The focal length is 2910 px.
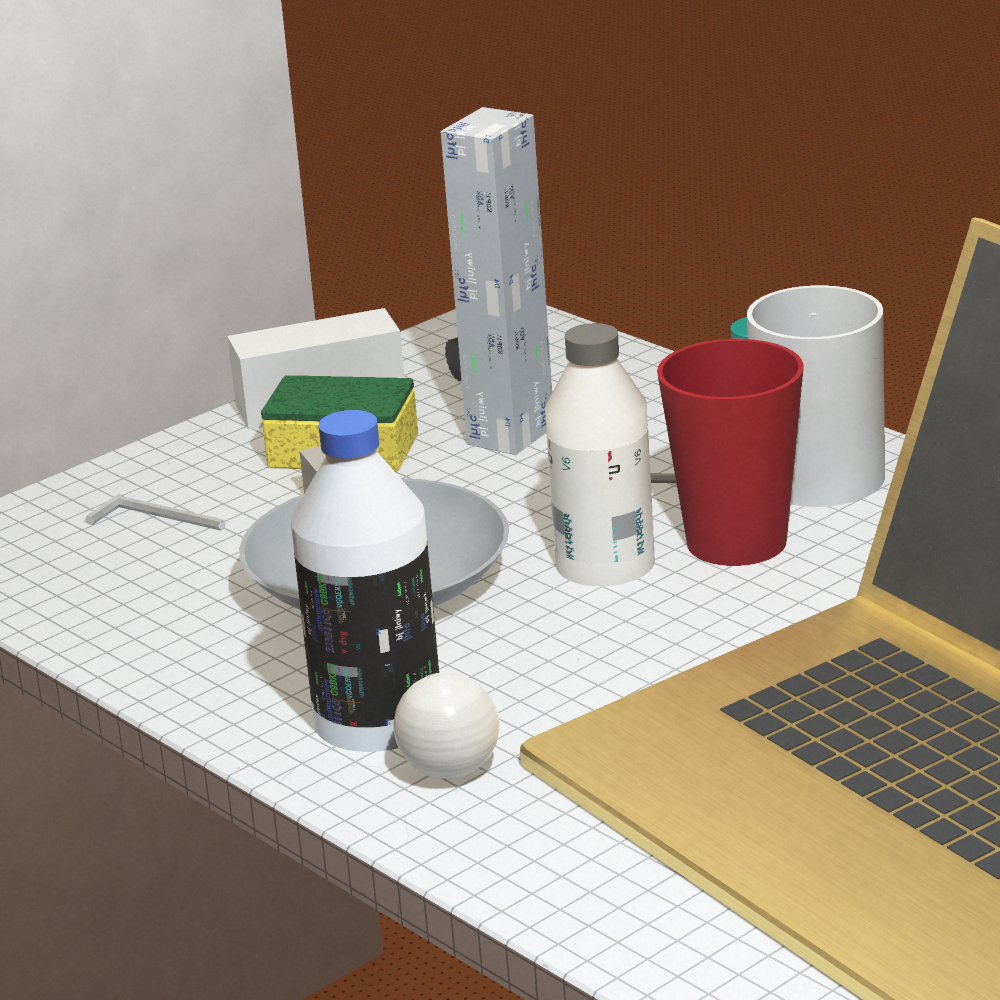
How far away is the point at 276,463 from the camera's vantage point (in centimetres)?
183.8

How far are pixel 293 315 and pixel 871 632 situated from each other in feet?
2.679

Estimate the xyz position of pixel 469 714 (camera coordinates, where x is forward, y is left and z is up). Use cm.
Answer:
(147.0, 1.5, -10.8)

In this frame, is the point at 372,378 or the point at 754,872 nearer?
the point at 754,872

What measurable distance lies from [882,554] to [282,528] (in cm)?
35.7

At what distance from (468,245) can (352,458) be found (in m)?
0.341

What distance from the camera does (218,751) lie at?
60.60 inches

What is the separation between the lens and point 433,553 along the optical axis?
171.3 centimetres

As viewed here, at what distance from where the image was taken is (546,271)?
155.58 inches

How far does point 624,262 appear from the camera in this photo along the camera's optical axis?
396.1 centimetres

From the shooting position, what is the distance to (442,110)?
15.014 ft

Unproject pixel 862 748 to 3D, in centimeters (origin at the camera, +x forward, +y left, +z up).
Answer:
(147.2, -18.3, -12.6)

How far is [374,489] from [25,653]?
0.283 m

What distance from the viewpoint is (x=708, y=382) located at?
5.577 ft

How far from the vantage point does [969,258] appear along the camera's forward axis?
5.153 feet

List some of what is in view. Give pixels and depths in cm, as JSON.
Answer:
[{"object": "box", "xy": [498, 277], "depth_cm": 178.1}, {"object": "mug", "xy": [831, 388], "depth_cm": 170.7}]

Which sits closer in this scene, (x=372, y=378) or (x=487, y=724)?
(x=487, y=724)

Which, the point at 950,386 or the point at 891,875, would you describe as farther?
the point at 950,386
